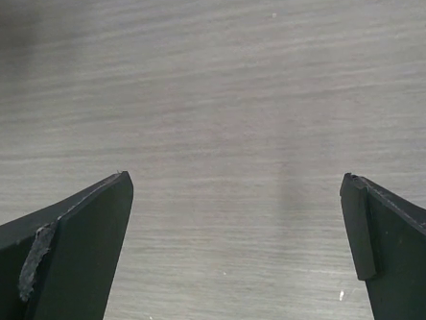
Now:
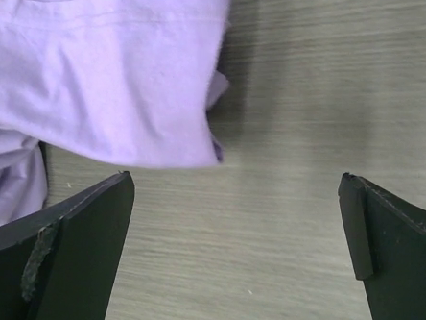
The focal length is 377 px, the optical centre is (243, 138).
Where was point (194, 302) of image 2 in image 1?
[181, 287]
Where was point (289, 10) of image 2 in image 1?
[255, 78]
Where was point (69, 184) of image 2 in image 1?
hidden
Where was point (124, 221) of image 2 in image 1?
on the gripper
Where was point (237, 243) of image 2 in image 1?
[216, 235]
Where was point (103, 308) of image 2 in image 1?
on the gripper
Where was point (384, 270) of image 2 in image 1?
on the gripper
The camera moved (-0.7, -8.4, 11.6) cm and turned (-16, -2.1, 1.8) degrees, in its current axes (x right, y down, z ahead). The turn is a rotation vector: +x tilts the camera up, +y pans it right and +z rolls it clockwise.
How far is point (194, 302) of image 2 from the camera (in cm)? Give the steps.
In image 1: (181, 287)
Lens distortion: small
Without the rotation = (181, 287) rotated by (16, 2.1, -1.8) degrees = (202, 176)
Parallax in y = 176 - 302 = -126 px
Pixels from centre = 176 - 138 = 38 px
Depth = (focal length · move down - pixels from centre · move ahead) / parallax = (377 · (-8.4) - 38 · 11.6) / (-126) = (-3166.8 - 440.8) / (-126) = -3607.6 / (-126) = 28.6 cm
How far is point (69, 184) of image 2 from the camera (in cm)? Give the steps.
In image 1: hidden, so can't triangulate
Depth by eye ≈ 31.9 cm
